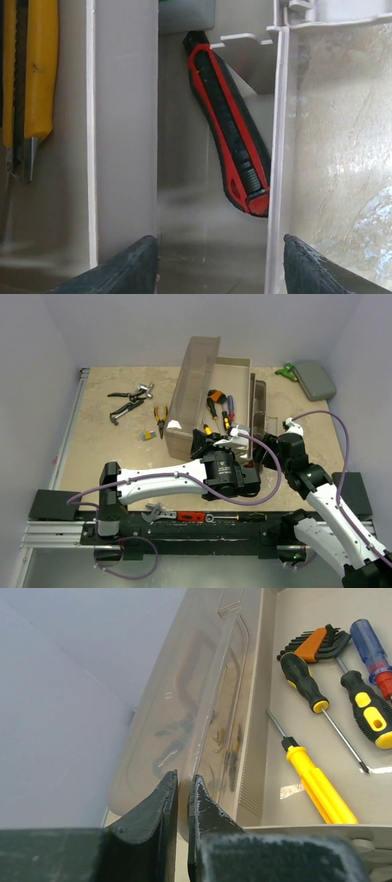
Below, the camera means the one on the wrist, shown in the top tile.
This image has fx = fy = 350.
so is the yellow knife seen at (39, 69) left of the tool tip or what Yes
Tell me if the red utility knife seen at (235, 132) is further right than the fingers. Yes
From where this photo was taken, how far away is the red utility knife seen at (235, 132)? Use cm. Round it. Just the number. 26
